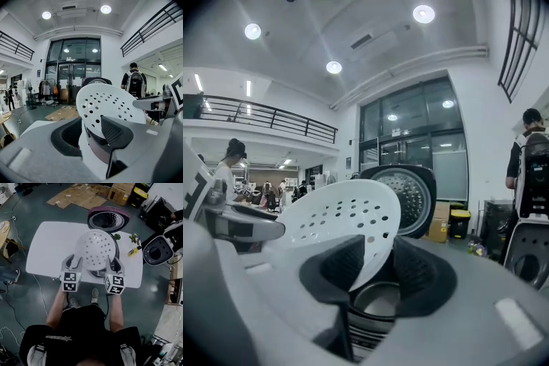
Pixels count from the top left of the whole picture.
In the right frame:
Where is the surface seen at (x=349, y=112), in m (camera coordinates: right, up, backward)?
(-0.781, 3.018, -4.189)

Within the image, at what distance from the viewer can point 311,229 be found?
0.540 ft

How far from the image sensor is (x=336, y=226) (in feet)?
0.534

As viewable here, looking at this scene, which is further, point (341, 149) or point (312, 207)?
point (341, 149)

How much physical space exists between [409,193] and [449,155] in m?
2.791

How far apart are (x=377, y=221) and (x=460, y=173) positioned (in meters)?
2.938

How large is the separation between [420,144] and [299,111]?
4.428 m

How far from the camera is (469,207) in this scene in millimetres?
1733

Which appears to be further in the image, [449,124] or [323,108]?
[323,108]

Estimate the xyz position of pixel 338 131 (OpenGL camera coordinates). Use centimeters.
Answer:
(-127.8, 233.1, -460.5)

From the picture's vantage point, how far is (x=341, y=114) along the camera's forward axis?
4.502m

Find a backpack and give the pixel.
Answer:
(539,178)

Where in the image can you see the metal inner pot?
(375, 300)

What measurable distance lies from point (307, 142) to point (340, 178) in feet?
6.133

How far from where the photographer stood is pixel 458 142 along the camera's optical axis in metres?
2.026

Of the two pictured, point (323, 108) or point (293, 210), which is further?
point (323, 108)

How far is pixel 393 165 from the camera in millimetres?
322

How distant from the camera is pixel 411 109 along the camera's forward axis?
2825 millimetres

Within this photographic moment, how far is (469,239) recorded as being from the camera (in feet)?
4.567
